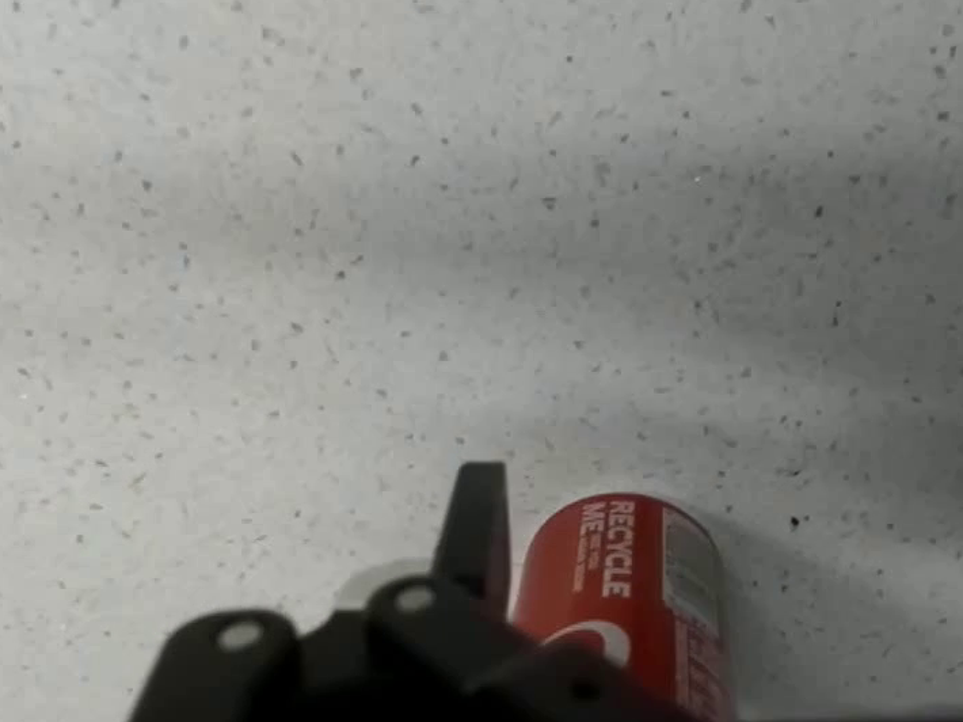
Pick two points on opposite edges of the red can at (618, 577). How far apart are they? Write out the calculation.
Physical span ~ 5.9 cm
Edges: (533, 537), (726, 629)
Span in pixels = sqrt((726 - 533)**2 + (629 - 537)**2) = 214 px
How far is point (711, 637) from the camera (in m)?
0.235
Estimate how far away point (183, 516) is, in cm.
28.8
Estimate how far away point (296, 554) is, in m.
0.292
